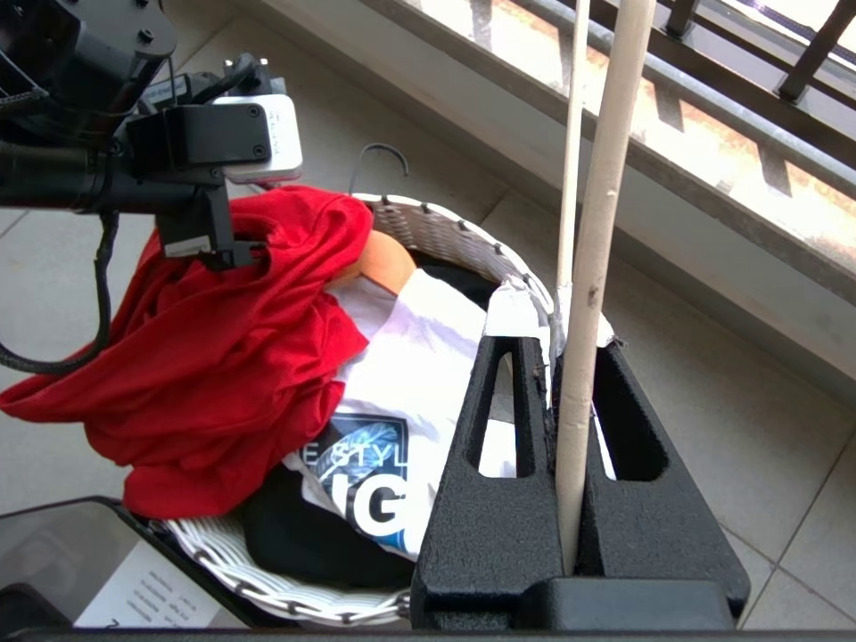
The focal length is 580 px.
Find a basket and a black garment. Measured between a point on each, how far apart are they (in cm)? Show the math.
Basket: at (425, 226), depth ≈ 54.0 cm
Black garment: at (307, 545), depth ≈ 46.1 cm
Gap in the image plane ≈ 28.1 cm
Depth gap = 54.0 − 46.1 = 7.9 cm
Straight-line distance = √(gap in the image plane² + depth gap²) = √(28.1² + 7.9²) = 29.2 cm
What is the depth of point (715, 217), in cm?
61.8
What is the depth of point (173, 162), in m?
0.289
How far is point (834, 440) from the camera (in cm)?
77.1
